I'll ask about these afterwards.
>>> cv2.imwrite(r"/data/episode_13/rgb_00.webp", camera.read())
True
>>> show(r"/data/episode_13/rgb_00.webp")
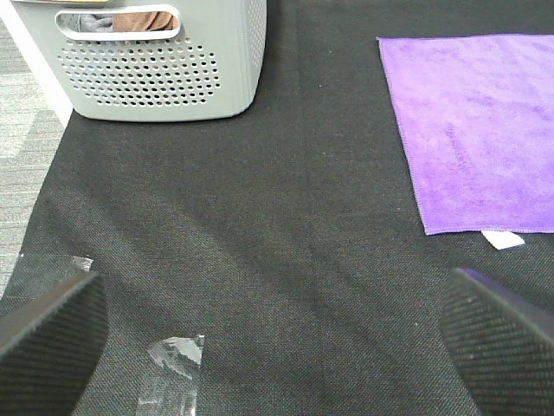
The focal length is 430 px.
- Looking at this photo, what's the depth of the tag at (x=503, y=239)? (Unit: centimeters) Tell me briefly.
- I'd say 40.5cm.
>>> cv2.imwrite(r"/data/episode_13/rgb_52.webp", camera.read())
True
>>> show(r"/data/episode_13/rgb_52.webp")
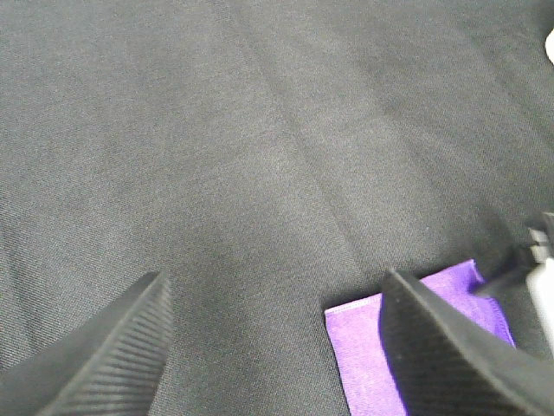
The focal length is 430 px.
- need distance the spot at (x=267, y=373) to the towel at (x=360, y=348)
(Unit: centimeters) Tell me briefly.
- 8.2cm or so.
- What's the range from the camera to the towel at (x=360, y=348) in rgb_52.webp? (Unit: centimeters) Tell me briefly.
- Close to 36.0cm.
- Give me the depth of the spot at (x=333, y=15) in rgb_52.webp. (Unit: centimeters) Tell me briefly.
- Looks like 50.4cm.
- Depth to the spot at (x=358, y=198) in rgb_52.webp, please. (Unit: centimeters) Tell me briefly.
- Roughly 43.1cm.
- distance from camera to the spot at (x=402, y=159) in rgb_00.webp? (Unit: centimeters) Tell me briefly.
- Roughly 47.5cm.
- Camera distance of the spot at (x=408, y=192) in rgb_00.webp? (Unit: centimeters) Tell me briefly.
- Somewhere near 44.5cm.
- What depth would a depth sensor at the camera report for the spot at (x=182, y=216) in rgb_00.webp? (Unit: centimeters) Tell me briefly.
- 43.9cm, roughly.
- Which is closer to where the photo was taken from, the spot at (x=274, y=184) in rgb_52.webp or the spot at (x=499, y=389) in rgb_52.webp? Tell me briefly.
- It looks like the spot at (x=499, y=389) in rgb_52.webp is nearer.
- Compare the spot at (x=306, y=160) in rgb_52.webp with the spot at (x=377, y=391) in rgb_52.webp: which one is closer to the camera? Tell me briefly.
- The spot at (x=377, y=391) in rgb_52.webp, it seems.
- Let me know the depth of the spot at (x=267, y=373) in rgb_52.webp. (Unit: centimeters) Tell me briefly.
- 36.8cm, roughly.
